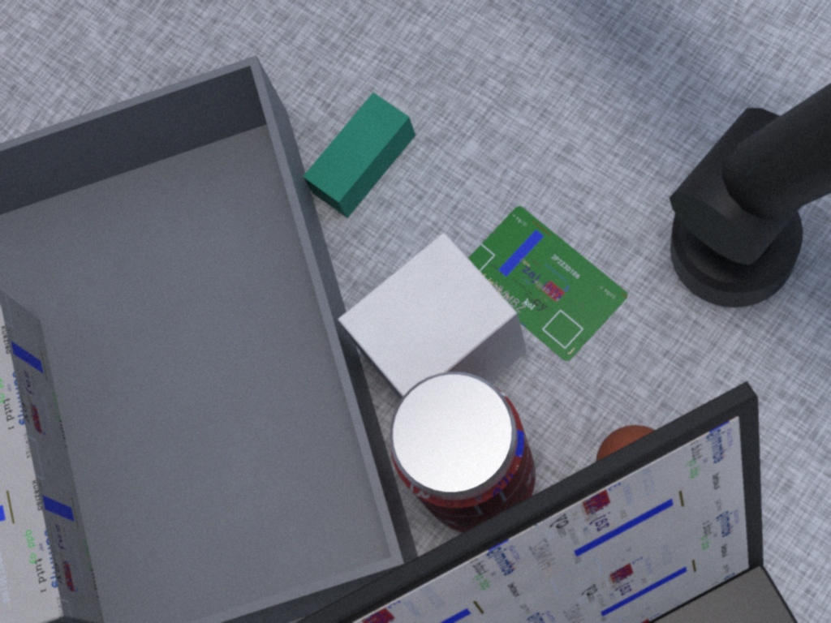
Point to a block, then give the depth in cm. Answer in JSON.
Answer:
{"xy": [359, 155], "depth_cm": 77.9}

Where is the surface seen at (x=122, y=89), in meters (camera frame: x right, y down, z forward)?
(-0.188, -0.142, 0.846)

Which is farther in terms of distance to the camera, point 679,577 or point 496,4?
point 496,4

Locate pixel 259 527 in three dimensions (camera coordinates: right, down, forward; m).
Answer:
(-0.088, 0.122, 0.747)

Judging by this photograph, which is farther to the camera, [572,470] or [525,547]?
[572,470]

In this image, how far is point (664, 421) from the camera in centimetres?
73.4

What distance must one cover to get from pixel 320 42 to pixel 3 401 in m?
0.30

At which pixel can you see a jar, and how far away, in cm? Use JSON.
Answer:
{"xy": [461, 448], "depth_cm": 62.2}

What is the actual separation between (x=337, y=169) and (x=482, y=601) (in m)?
0.31

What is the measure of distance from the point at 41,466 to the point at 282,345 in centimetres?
15.2

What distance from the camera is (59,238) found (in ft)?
2.69

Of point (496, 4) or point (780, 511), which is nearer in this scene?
point (780, 511)

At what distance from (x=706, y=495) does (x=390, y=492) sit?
0.19m

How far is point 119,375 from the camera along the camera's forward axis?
0.79 metres

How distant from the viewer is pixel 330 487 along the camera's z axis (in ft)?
2.45

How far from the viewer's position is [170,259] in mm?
803

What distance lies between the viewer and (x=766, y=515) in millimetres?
712

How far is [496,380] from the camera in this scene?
0.76 m

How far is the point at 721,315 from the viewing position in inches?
29.41
